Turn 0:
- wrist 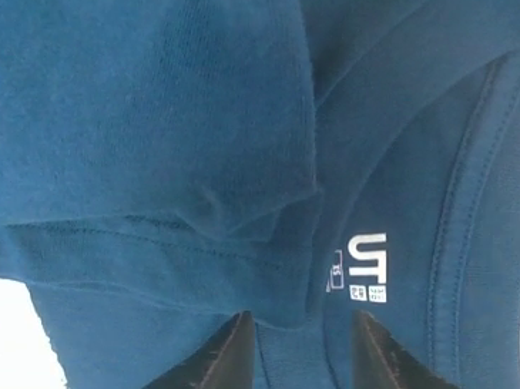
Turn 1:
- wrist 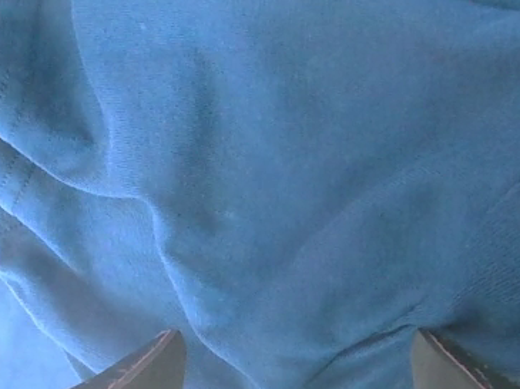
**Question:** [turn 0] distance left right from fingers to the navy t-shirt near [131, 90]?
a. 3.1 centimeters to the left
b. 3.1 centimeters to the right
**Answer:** a

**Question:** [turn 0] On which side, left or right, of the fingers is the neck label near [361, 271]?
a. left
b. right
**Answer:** b

